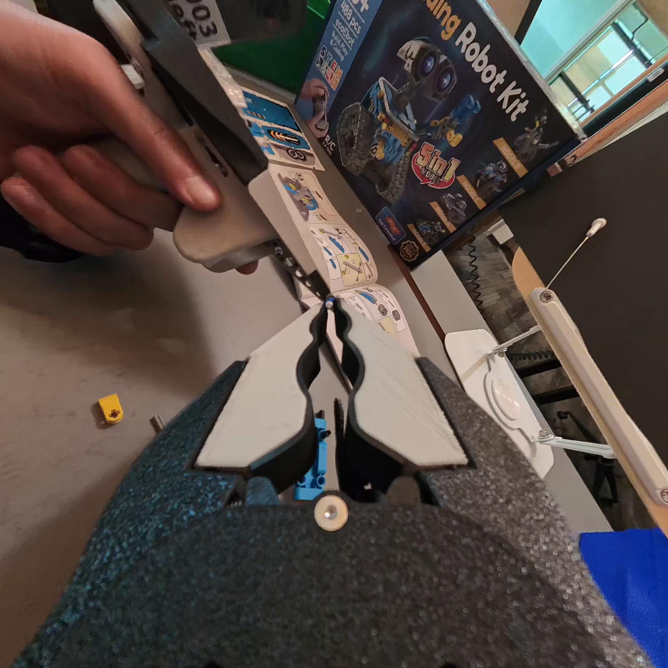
**Looking at this photo, what's the depth of the spot at pixel (x=161, y=164)? A rough figure will do. Don't use digits.**
twelve centimetres

**Please tell me the depth of the spot at pixel (x=270, y=395) as seen from the camera. A rough figure will do. Don't use digits.**
eight centimetres

**Is the spot at pixel (x=216, y=443) at a shallower depth than the spot at pixel (x=227, y=119)?**
yes

**What's the depth to the spot at pixel (x=628, y=318)? A rough figure will do. Don't use digits.**
twenty-six centimetres

**Work out how far the spot at pixel (x=563, y=33) is from the camera's viewpoint. A rough figure will do. Don't use digits.**
two hundred ninety-eight centimetres

**How much is the distance from the spot at pixel (x=216, y=443) to the spot at pixel (x=270, y=395)? A rough figure will do. Don't use digits.**
two centimetres

**What distance is the spot at pixel (x=131, y=444) from the camera at? A rough figure will do. Don't use digits.**
sixteen centimetres

**How far is the spot at pixel (x=131, y=444) to the spot at pixel (x=161, y=164)? A rough figure will do. Don't use digits.**
fourteen centimetres

